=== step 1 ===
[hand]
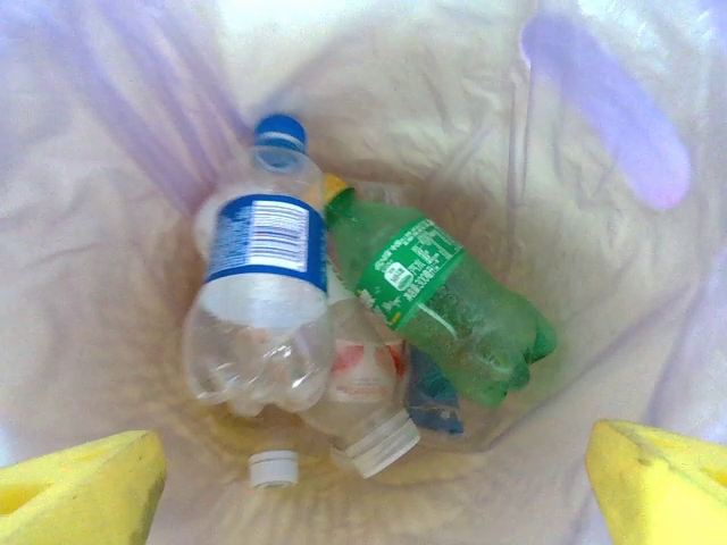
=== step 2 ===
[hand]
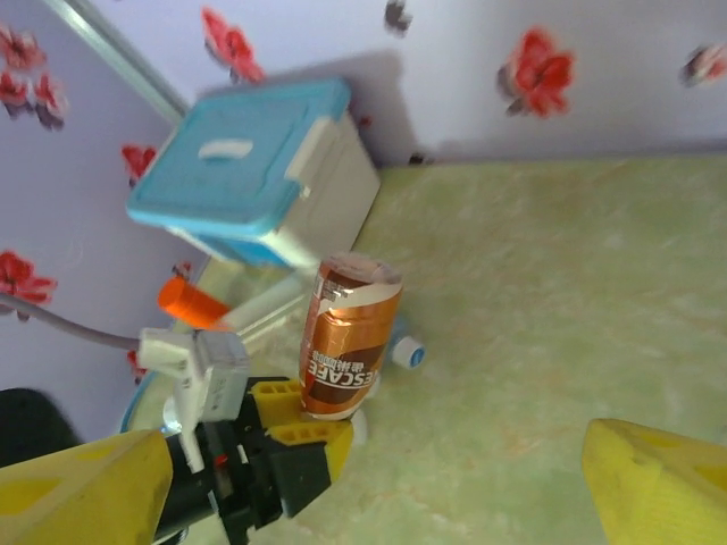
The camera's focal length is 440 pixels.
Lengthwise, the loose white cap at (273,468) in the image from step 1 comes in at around 31 millimetres.
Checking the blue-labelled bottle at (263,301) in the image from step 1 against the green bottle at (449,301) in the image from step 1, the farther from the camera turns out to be the green bottle.
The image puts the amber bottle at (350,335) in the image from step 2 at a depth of 274 millimetres.
